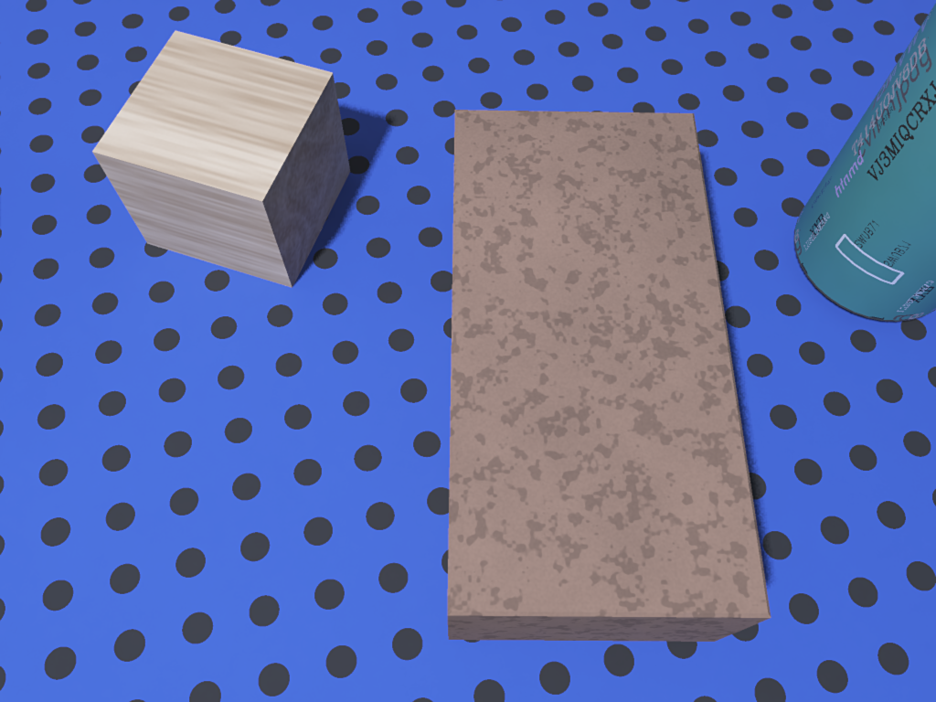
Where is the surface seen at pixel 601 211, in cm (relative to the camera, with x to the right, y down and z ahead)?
(3.7, -3.8, 22.4)

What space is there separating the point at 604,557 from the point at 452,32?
0.713ft

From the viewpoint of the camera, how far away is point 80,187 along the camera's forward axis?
0.280 m

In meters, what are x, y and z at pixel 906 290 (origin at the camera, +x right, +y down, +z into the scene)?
(0.129, -0.018, 0.241)

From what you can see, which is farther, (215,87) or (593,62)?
(593,62)

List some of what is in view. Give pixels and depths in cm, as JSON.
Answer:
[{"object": "box", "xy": [592, 388], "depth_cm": 20.1}]

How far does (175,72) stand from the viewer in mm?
242

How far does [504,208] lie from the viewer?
8.83 inches

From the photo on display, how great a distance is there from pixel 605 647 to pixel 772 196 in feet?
0.535

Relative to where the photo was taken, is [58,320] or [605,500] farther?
[58,320]

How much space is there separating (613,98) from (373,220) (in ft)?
0.335

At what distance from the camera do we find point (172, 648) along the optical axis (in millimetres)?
215

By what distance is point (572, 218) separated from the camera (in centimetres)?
22.3

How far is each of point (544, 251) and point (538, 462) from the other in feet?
0.194

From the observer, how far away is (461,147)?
0.766ft

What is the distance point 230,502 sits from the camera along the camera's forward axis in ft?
0.762

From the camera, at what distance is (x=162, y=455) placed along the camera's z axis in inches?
9.37

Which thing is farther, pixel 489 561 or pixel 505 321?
pixel 505 321
